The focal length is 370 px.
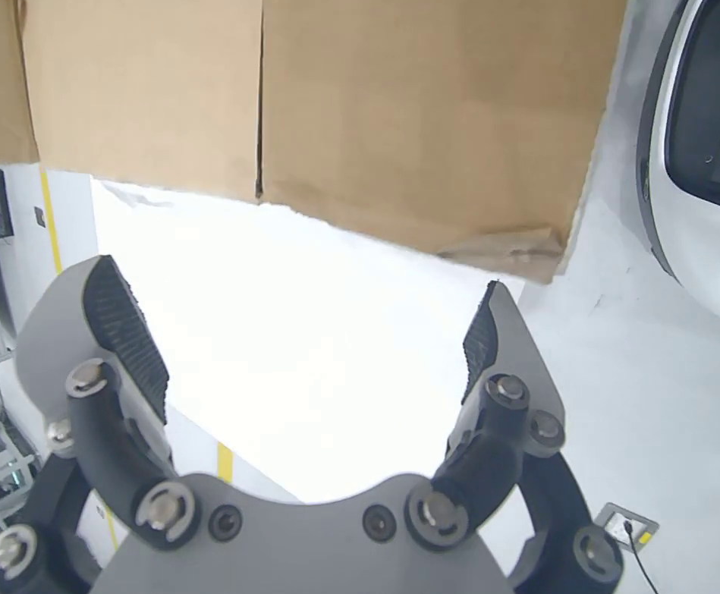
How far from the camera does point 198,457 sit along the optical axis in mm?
1779

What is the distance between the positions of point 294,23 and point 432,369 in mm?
286

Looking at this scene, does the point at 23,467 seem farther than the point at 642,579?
Yes

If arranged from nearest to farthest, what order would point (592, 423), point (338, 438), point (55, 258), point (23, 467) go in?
1. point (338, 438)
2. point (592, 423)
3. point (55, 258)
4. point (23, 467)

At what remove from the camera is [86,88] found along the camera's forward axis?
19.1 centimetres

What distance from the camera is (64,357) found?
7.3 centimetres

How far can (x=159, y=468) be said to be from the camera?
68 millimetres

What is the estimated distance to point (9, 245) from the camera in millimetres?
2138

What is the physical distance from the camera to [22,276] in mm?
2174

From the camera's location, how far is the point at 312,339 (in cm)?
39.1

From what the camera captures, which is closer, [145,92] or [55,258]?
[145,92]

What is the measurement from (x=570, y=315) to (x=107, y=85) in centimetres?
88.9

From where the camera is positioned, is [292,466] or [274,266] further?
[292,466]

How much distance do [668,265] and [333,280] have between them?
0.503m

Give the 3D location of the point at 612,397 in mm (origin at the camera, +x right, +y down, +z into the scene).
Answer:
(535, 212, 840)

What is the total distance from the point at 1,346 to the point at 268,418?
3.337 metres

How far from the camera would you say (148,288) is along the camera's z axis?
1.665 ft

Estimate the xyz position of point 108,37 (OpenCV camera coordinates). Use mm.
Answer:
(-141, -147, 170)

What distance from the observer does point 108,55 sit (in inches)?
6.86

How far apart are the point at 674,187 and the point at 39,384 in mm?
615

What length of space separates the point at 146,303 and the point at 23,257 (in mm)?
2491

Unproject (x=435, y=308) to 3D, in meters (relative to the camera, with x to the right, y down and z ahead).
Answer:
(0.062, 0.009, 0.317)

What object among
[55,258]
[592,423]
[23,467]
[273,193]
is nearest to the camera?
[273,193]
